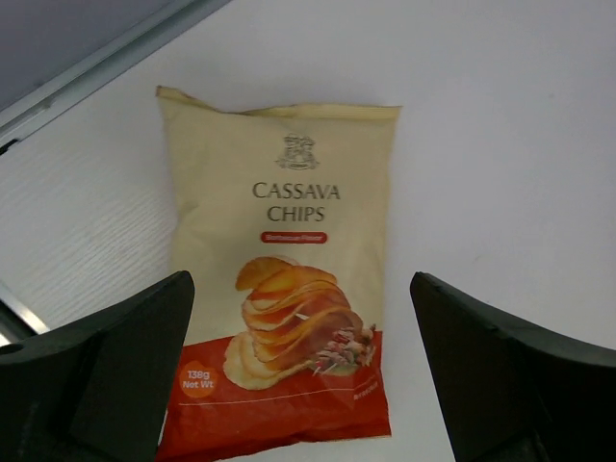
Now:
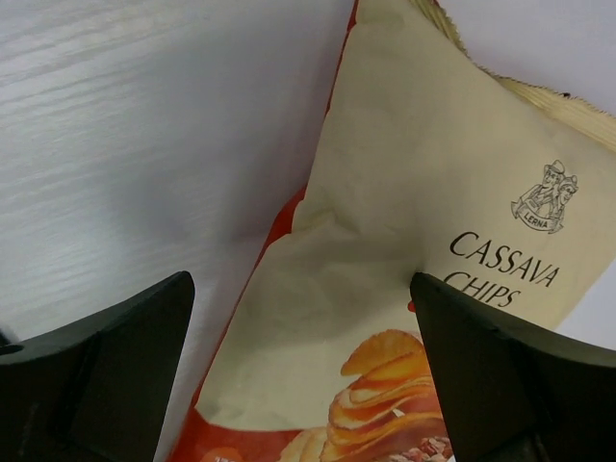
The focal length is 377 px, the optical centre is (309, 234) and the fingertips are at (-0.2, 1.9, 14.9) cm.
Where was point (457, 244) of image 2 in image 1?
[257, 192]
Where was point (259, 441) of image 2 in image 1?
[207, 349]
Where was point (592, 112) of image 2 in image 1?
[321, 106]
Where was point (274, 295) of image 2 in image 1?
[181, 256]
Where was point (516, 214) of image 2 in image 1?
[282, 166]
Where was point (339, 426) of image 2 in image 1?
[256, 329]
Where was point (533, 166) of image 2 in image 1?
[276, 140]
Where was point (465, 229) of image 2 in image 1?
[254, 182]
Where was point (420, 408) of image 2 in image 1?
[315, 309]
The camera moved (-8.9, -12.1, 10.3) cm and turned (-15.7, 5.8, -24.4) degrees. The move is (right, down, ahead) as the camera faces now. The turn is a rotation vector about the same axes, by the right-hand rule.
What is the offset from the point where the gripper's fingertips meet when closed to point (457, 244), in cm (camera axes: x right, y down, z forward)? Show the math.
Match in image 1: (257, 192)
Lens distortion: small
Without the rotation = (257, 192) rotated by (15.7, -5.8, 24.4) degrees = (260, 54)
Disparity in x = 260 − 457 = -197 px
Pixels from centre = 260 − 309 = -49 px
Depth = (focal length × move right − pixels from centre × move ahead) / disparity = (377 × (-8.9) − (-49) × 10.3) / (-197) = (-3355.3 − (-504.7)) / (-197) = -2850.6 / (-197) = 14.5 cm
Right of the camera = (x − centre x) × depth / focal length = (457 − 309) × 14.5 / 377 = 5.7 cm
Down from the camera = (y − centre y) × depth / focal length = (244 − 234) × 14.5 / 377 = 0.4 cm
From the fingertips = (right, down, depth) − fingertips = (5.7, 0.4, 14.5) − (-0.2, 1.9, 14.9) = (5.9, -1.5, -0.4) cm
Is that point where the fingertips would close? no
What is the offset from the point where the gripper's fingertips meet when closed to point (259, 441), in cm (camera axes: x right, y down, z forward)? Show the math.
Match in image 1: (207, 349)
Lens distortion: small
Without the rotation = (207, 349) rotated by (15.7, -5.8, 24.4) degrees = (152, 187)
Disparity in y = 187 − 441 = -254 px
Pixels from centre = 187 − 234 = -47 px
Depth = (focal length × move down − pixels from centre × move ahead) / disparity = (377 × (-12.1) − (-47) × 10.3) / (-254) = (-4561.7 − (-484.1)) / (-254) = -4077.6 / (-254) = 16.1 cm
Right of the camera = (x − centre x) × depth / focal length = (259 − 309) × 16.1 / 377 = -2.1 cm
Down from the camera = (y − centre y) × depth / focal length = (441 − 234) × 16.1 / 377 = 8.8 cm
From the fingertips = (right, down, depth) − fingertips = (-2.1, 8.8, 16.1) − (-0.2, 1.9, 14.9) = (-1.9, 6.9, 1.2) cm
Is that point where the fingertips would close? no
